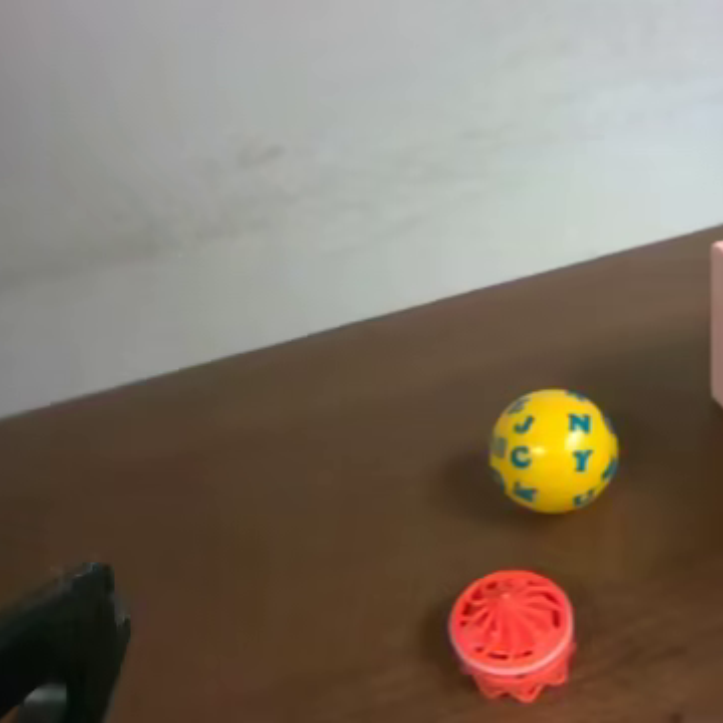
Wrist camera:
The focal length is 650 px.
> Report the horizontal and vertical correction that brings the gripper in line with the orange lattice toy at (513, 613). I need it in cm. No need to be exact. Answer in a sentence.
Translate 3 centimeters to the right and 14 centimeters down.
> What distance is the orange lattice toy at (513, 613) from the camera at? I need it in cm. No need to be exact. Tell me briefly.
Approximately 27 centimeters.
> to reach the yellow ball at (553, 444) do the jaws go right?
Yes.
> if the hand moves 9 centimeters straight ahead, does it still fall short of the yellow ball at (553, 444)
Yes.
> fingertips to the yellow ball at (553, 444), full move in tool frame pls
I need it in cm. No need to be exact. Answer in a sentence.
In gripper coordinates, the offset from the fingertips to the yellow ball at (553, 444) is 6 centimeters to the right, 10 centimeters down and 20 centimeters forward.
